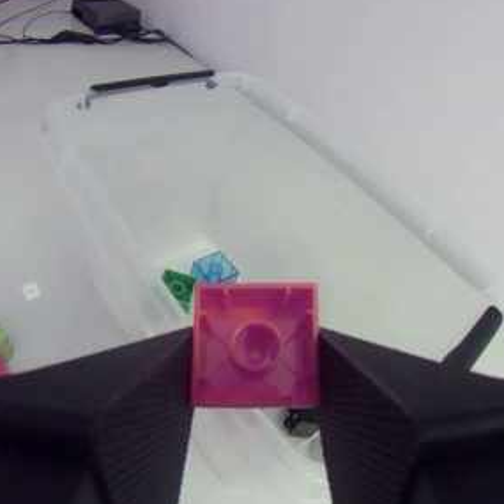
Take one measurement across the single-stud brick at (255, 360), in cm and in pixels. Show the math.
Real span ≈ 3.1 cm
Edge pixels: (255, 285), (255, 407)
Span in the image = 407 - 285 = 122 px
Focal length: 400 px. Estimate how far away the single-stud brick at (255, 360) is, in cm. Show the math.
Depth = focal length * real span / span in the image = 400 * 3.1 / 122 = 10.2 cm
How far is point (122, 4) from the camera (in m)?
0.87
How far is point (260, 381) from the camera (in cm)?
9.2
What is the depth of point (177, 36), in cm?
84.7
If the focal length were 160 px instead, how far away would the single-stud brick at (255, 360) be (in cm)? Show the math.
Depth = focal length * real span / span in the image = 160 * 3.1 / 122 = 4.1 cm
